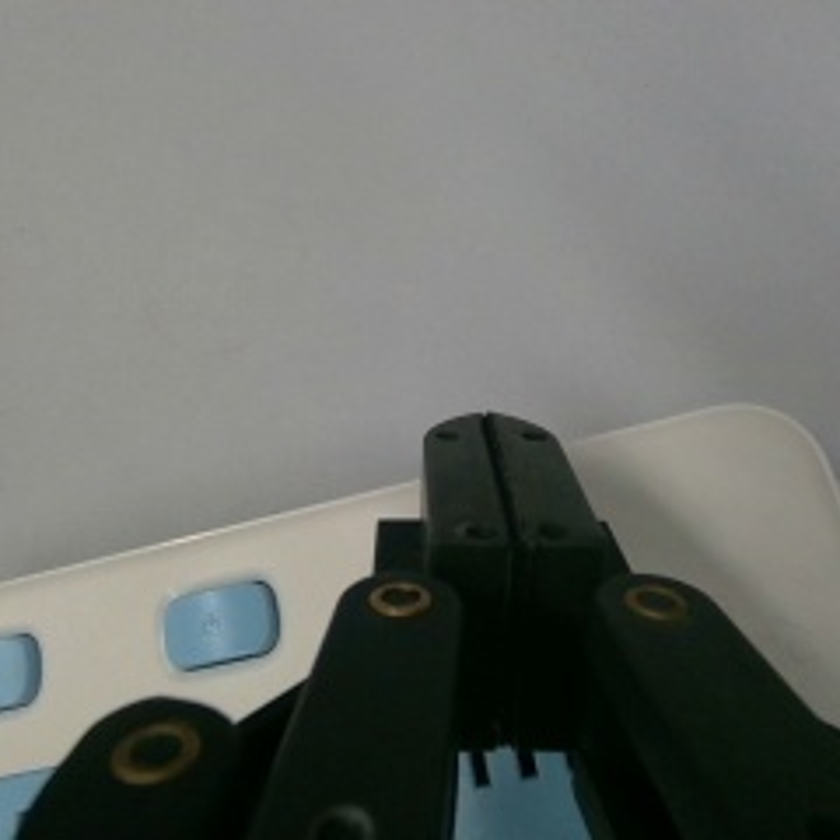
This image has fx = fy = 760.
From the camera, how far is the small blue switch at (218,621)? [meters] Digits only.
0.118
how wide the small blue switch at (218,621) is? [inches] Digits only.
0.4
